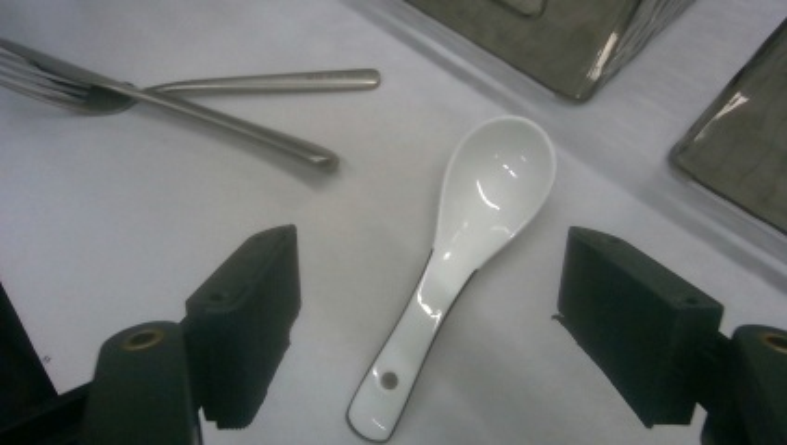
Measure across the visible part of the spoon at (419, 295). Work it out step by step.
True size ≈ 12.9 cm
Endpoints: (351, 400), (534, 123)
Size in the image = sqrt((534 - 351)^2 + (400 - 123)^2) = 332 px
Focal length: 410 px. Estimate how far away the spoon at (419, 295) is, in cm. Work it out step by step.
Depth = focal length * true size / size in the image = 410 * 12.9 / 332 = 15.9 cm
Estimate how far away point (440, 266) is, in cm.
15.7
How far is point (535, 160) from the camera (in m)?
0.169
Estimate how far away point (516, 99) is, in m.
0.204
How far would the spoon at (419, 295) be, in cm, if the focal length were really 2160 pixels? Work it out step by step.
Depth = focal length * true size / size in the image = 2160 * 12.9 / 332 = 83.9 cm
